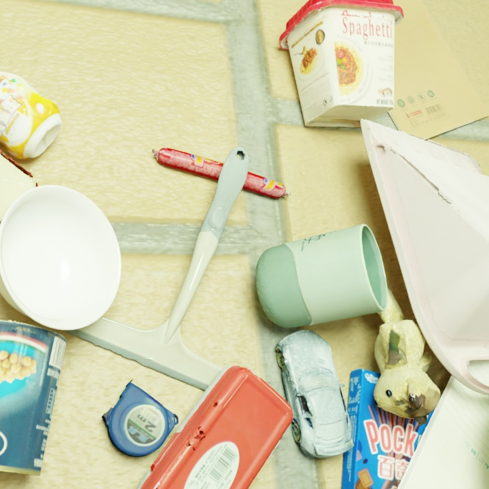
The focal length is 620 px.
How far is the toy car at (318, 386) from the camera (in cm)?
59.7
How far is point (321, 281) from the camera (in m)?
0.559
